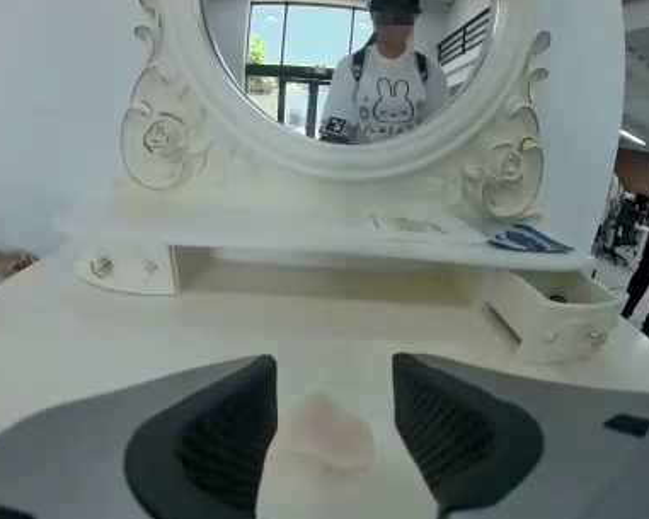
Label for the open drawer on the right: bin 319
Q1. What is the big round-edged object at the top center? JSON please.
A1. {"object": "mirror with an ornate white frame"}

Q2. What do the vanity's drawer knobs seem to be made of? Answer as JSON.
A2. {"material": "clear glass or crystal-like plastic, possibly with metal"}

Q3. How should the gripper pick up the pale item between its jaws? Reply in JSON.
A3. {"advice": "Center the jaws around it, lower to the tabletop and close gently, as it looks soft."}

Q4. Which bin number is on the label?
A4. Bin 319

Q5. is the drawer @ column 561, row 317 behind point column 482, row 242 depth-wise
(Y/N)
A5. N

